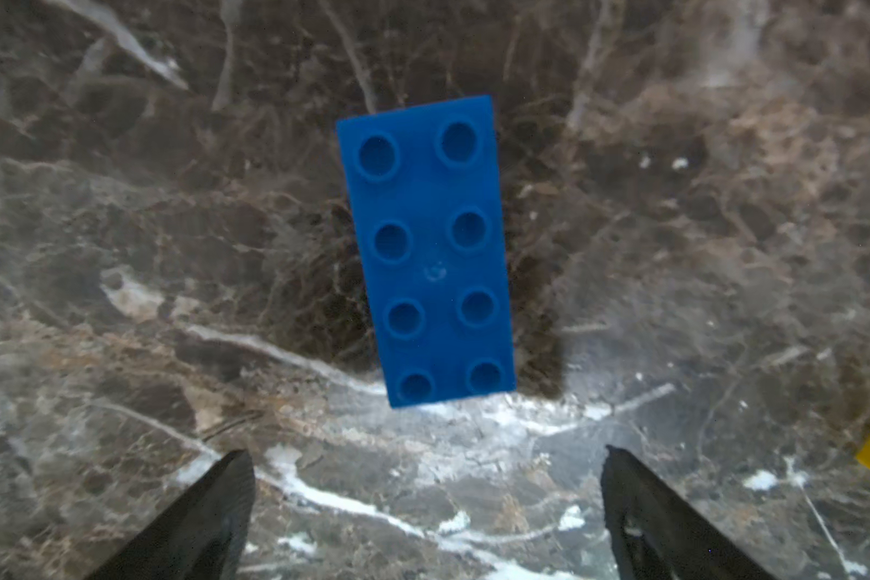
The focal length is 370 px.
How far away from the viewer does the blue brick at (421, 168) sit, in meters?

roughly 0.077 m

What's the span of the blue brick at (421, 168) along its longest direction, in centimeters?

roughly 6.3 cm

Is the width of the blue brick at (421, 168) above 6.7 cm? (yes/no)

no

